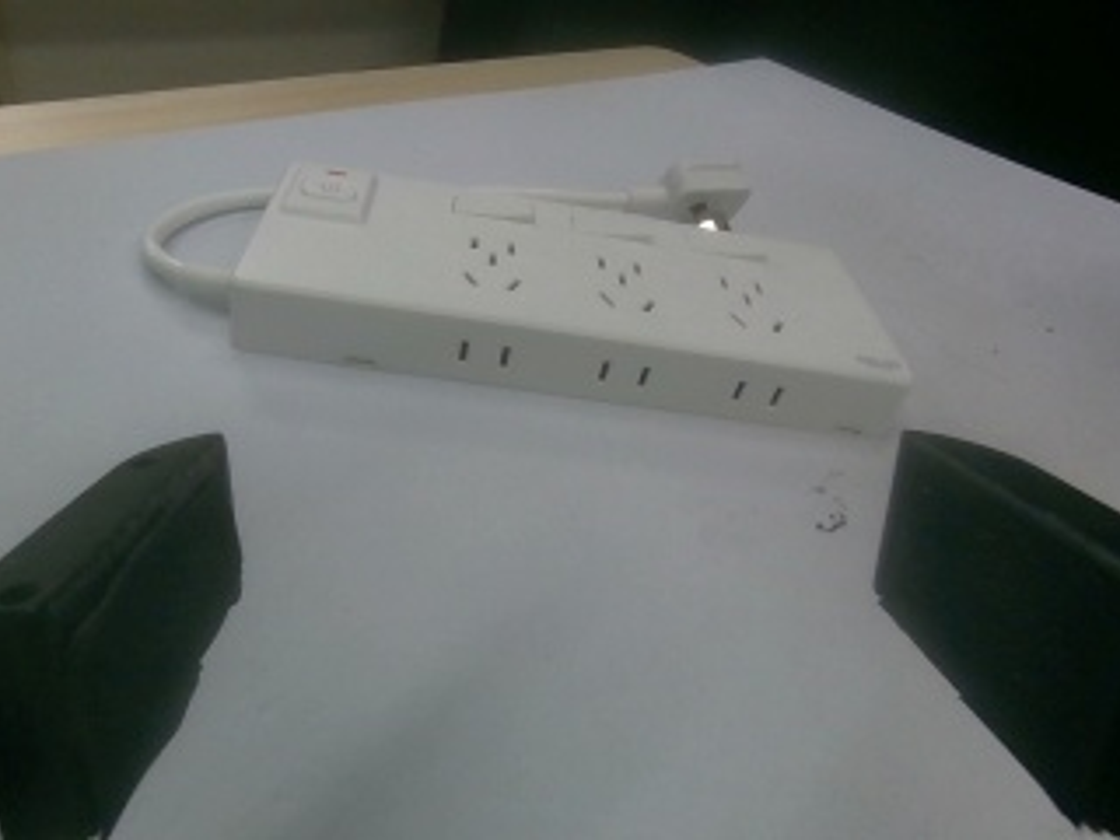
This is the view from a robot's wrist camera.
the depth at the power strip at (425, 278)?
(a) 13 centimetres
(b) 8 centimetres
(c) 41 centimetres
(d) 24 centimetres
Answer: (d) 24 centimetres
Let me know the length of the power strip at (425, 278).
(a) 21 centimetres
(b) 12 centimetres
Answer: (a) 21 centimetres
